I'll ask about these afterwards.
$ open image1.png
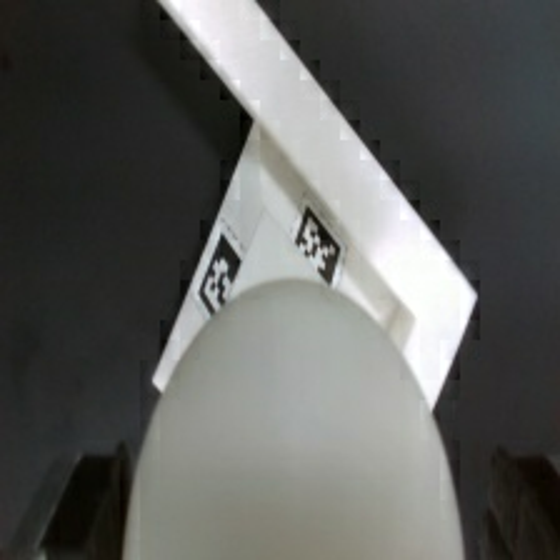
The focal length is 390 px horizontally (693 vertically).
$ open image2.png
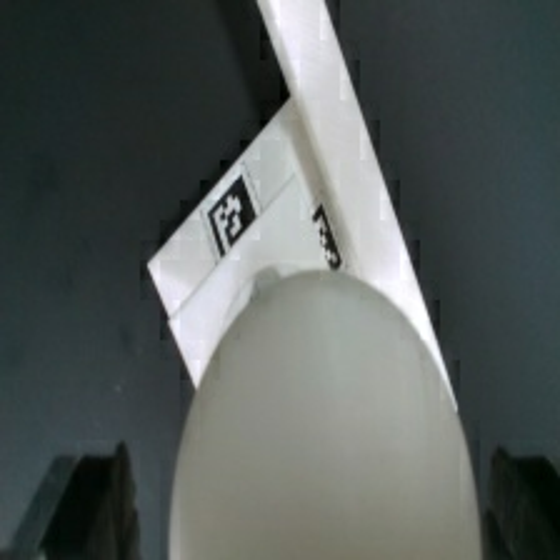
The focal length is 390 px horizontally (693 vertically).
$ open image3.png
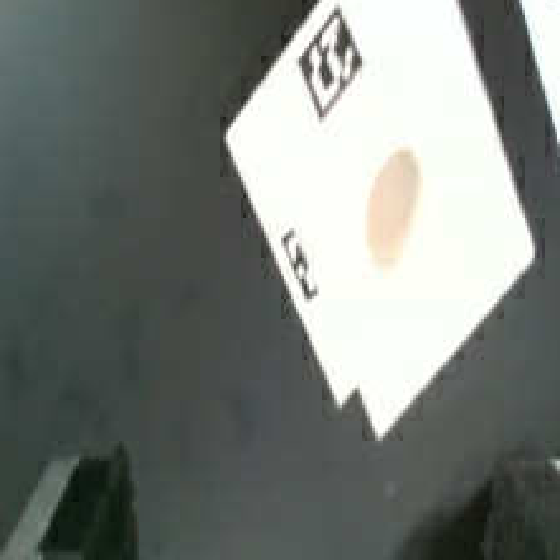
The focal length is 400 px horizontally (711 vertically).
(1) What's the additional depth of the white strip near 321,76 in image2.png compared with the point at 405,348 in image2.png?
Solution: 9.3 cm.
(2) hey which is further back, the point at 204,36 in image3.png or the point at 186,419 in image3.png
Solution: I think the point at 186,419 in image3.png.
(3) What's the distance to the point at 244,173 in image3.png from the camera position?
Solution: 18.1 cm from the camera.
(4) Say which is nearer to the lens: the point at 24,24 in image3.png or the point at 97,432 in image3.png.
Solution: The point at 24,24 in image3.png, it seems.
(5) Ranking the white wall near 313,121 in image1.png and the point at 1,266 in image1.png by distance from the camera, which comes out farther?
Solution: The point at 1,266 in image1.png.
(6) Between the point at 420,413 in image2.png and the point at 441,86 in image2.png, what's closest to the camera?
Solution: The closer one is the point at 420,413 in image2.png.
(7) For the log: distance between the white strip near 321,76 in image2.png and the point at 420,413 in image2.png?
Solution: Best guess: 11.6 cm.
